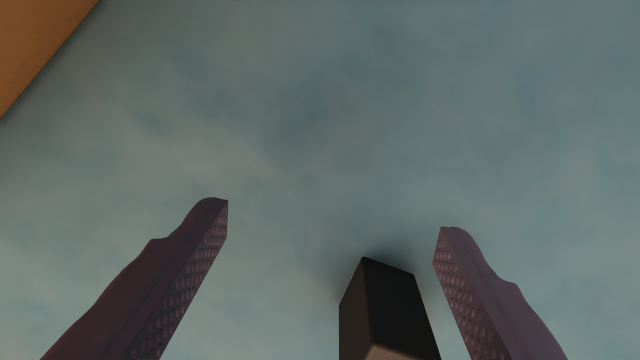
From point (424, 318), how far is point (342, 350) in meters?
0.039

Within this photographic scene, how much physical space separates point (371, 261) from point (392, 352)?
0.208ft

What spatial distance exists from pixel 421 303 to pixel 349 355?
0.138 feet

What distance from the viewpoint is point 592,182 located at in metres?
0.205

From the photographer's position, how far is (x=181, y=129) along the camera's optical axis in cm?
20.4

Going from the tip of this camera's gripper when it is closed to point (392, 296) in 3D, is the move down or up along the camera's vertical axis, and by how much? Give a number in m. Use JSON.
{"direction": "down", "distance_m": 0.032}

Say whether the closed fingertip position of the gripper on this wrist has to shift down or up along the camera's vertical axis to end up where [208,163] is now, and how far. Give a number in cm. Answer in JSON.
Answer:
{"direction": "up", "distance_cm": 2.8}

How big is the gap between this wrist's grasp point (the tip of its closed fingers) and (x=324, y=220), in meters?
0.049

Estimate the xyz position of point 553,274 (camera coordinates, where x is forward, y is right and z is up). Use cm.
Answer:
(22.1, 12.0, -4.9)

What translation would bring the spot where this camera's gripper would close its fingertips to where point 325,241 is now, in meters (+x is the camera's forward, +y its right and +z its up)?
(0.053, -0.002, -0.011)

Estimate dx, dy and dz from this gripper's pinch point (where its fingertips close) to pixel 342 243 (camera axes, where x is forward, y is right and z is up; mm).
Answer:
(53, 7, -12)

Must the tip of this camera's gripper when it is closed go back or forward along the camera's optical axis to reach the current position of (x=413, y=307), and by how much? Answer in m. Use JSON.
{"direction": "forward", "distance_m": 0.024}

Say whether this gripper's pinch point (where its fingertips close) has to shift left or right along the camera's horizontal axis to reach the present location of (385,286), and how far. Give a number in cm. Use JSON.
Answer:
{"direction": "right", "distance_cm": 2.6}

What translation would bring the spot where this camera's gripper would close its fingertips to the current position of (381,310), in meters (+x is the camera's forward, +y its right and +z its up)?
(0.012, 0.021, -0.034)

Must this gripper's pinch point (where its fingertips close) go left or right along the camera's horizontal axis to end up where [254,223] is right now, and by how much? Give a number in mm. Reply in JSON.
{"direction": "left", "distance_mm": 38}

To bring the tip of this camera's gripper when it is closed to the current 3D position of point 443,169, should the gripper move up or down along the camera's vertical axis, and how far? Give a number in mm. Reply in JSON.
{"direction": "up", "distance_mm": 25}

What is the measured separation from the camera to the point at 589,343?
23.3 centimetres

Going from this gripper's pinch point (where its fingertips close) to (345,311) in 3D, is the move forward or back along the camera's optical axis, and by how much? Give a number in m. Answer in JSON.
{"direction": "forward", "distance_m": 0.044}

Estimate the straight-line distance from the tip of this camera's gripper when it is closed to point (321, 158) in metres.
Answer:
0.049

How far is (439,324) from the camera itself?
233 mm
